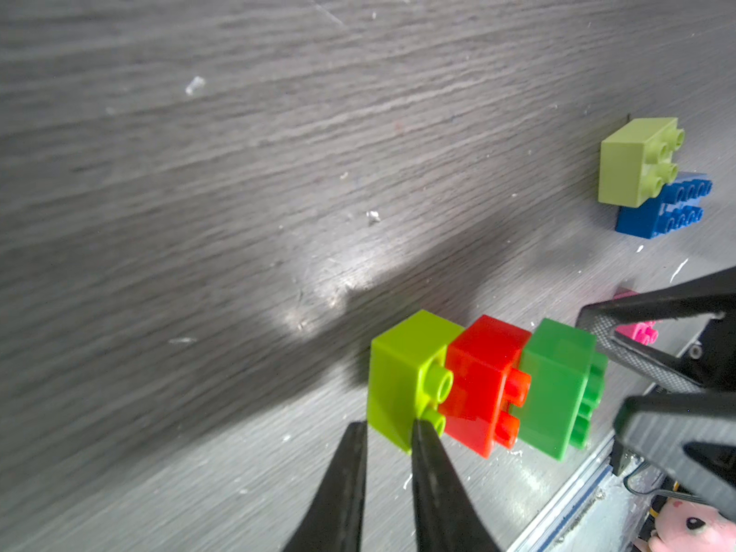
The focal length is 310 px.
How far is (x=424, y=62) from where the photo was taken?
8.7 centimetres

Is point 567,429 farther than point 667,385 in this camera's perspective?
No

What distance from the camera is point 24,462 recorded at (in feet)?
0.246

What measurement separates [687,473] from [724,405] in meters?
0.023

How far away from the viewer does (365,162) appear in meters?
0.089

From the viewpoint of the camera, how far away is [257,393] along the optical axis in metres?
0.098

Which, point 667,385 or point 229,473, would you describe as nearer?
point 229,473

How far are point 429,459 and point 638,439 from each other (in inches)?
2.63

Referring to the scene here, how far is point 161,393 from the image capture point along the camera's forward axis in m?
0.084

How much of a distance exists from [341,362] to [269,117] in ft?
0.245

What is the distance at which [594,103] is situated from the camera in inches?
5.18

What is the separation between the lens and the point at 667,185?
15.6 cm

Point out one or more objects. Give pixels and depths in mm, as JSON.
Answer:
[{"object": "red brick", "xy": [484, 377], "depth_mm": 92}, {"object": "green brick", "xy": [555, 382], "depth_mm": 93}, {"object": "blue brick", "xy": [651, 215], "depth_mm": 161}, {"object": "yellow-green brick", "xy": [405, 368], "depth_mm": 89}]

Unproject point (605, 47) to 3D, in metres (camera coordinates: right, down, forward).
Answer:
(0.102, -0.092, 0.123)

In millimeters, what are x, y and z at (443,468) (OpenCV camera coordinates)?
(18, 42, 73)

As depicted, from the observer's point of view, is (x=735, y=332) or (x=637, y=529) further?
(x=637, y=529)

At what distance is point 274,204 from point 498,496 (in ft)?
0.800

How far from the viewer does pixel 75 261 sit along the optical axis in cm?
6.7
